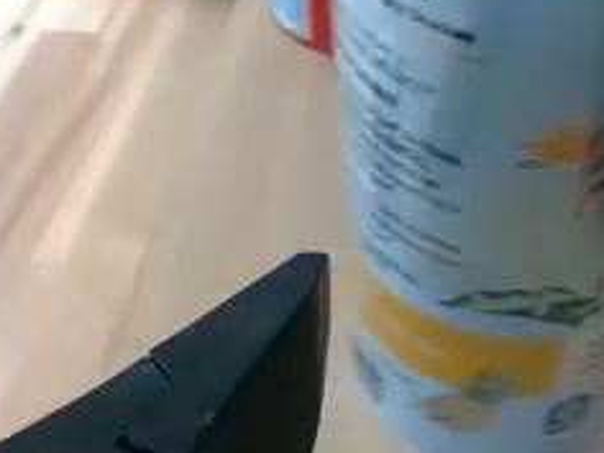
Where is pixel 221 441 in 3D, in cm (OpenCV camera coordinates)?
(-0.6, 1.7, 6.9)

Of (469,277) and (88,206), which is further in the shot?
(88,206)

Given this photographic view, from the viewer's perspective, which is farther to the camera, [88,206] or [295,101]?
[88,206]

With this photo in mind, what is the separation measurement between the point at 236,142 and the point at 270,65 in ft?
0.11

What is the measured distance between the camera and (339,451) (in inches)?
6.42

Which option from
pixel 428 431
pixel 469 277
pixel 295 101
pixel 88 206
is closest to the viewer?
pixel 469 277

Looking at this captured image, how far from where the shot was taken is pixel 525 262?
10.2 cm

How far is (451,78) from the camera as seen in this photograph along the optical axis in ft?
0.29

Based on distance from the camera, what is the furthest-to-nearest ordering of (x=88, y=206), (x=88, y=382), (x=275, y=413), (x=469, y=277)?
(x=88, y=206) > (x=88, y=382) > (x=469, y=277) > (x=275, y=413)

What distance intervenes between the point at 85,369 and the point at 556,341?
275 millimetres

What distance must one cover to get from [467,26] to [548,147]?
0.056 feet

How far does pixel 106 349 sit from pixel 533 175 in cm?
29.6

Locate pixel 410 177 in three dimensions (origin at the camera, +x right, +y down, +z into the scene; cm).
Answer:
(1.3, -0.6, 10.0)

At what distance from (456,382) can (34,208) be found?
13.01 inches

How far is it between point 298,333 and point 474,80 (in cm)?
3.3

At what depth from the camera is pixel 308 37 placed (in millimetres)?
235

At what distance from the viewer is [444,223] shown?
102 mm

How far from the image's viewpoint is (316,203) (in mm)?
206

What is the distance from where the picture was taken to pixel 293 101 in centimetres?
23.1

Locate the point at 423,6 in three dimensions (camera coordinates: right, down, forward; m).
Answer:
(0.013, -0.023, 0.084)

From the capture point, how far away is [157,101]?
467 millimetres

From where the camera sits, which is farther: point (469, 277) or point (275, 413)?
point (469, 277)

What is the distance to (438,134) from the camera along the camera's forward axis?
0.307 feet
